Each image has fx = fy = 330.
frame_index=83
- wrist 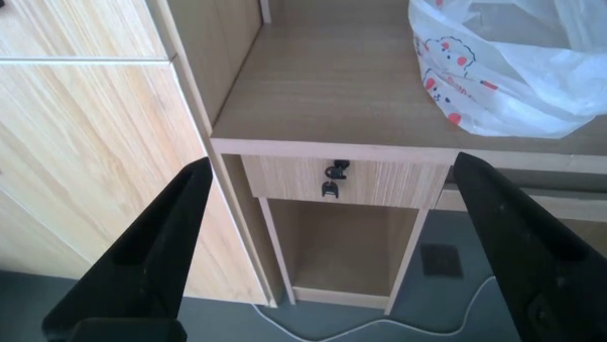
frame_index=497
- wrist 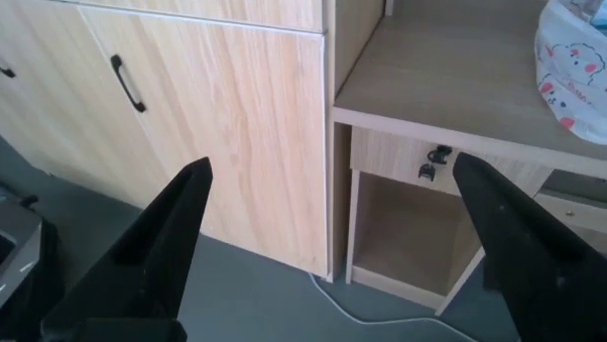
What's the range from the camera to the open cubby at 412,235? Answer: About 984 mm.
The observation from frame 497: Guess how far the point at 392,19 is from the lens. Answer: About 678 mm.
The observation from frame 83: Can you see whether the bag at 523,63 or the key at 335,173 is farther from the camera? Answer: The key.
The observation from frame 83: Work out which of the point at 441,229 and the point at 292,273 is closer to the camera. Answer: The point at 292,273.
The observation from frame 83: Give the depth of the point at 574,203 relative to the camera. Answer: About 483 mm.
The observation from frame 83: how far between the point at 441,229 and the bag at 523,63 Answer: About 854 mm.
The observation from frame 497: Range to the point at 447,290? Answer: About 878 mm.
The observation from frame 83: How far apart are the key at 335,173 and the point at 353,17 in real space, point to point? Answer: About 344 mm.
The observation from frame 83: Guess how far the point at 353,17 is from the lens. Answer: About 633 mm.
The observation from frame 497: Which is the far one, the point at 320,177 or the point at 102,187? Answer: The point at 102,187.
